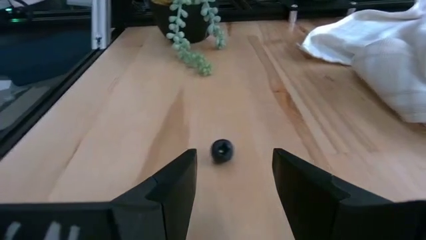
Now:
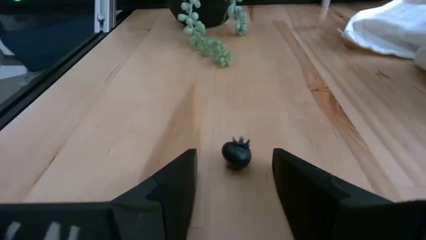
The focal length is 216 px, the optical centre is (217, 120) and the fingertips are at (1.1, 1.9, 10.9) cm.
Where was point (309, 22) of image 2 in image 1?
[276, 36]
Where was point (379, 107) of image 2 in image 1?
[322, 102]
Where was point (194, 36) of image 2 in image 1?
[181, 51]
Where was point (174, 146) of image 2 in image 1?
[167, 146]
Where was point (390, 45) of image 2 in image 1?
[337, 54]
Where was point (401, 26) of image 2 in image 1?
[345, 40]
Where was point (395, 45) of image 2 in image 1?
[342, 54]
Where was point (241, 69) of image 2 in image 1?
[220, 77]
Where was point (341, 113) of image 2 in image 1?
[294, 107]
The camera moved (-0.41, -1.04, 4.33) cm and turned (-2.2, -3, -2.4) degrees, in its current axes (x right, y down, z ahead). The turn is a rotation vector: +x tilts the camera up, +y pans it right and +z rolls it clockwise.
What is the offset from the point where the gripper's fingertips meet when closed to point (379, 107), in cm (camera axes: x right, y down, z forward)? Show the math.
Same point in image 1: (322, 102)
Lens distortion: small
With the camera's turn undone = (322, 102) rotated by (2.2, 3, 2.4) degrees = (338, 98)
Parallax in x = 338 - 379 = -41 px
Pixels from centre = 338 - 217 = 121 px
Depth = (focal length × move right - pixels from centre × move ahead) / parallax = (216 × (-0.41) - 121 × 4.33) / (-41) = (-88.56 - 523.93) / (-41) = -612.49 / (-41) = 14.9 cm
Right of the camera = (x - centre x) × depth / focal length = (379 - 217) × 14.9 / 216 = 11.2 cm
Down from the camera = (y - centre y) × depth / focal length = (107 - 120) × 14.9 / 216 = -0.9 cm
Offset = (right, down, depth) - fingertips = (11.2, -0.9, 14.9) - (1.1, 1.9, 10.9) = (10.1, -2.8, 4.0) cm
Between the fingers? no
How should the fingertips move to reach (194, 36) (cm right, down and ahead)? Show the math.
Same point in image 1: (181, 51)
Lens distortion: small
With the camera's turn undone = (181, 51) rotated by (2.2, 3, 2.4) degrees = (195, 41)
Parallax in y = 41 - 36 = 5 px, too small to triangulate
Estimated depth ≈ 22.4 cm
Right of the camera = (x - centre x) × depth / focal length = (194 - 217) × 22.4 / 216 = -2.4 cm
Down from the camera = (y - centre y) × depth / focal length = (36 - 120) × 22.4 / 216 = -8.7 cm
Offset = (right, down, depth) - fingertips = (-2.4, -8.7, 22.4) - (1.1, 1.9, 10.9) = (-3.5, -10.6, 11.5) cm
Between the fingers? no
